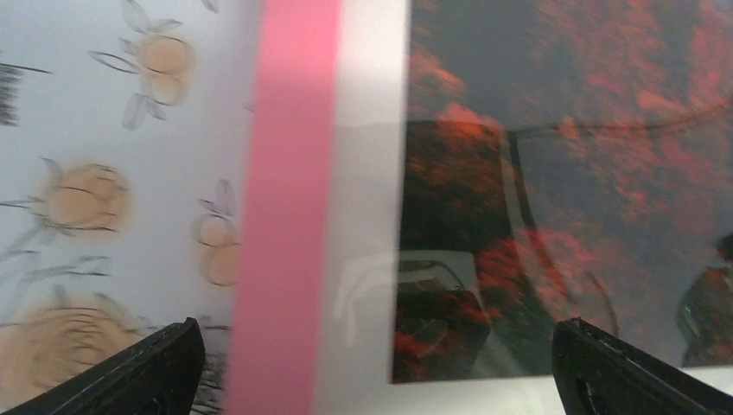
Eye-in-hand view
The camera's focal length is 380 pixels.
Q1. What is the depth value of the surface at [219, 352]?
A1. 10.1 centimeters

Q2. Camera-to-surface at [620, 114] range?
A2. 13.6 centimeters

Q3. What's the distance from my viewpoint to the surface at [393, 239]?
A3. 10.7 centimeters

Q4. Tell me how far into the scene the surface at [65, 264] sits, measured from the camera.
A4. 9.3 centimeters

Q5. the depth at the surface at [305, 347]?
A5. 8.8 centimeters

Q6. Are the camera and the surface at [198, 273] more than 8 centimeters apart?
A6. yes

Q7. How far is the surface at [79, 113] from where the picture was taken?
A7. 9.7 centimeters

